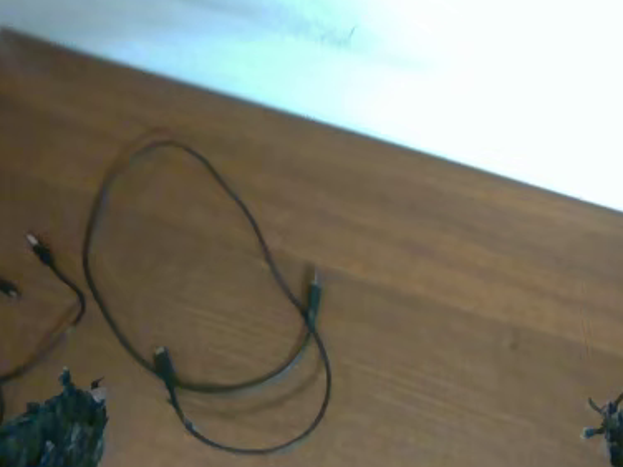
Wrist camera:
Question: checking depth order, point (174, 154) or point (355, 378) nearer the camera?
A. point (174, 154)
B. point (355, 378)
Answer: B. point (355, 378)

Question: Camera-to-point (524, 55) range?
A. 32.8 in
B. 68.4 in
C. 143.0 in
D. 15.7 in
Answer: D. 15.7 in

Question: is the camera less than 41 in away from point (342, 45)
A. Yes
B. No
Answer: A. Yes

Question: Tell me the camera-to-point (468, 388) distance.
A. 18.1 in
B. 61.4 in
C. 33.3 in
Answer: A. 18.1 in

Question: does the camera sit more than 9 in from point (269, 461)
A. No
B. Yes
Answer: B. Yes

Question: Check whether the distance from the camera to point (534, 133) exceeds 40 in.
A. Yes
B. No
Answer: B. No

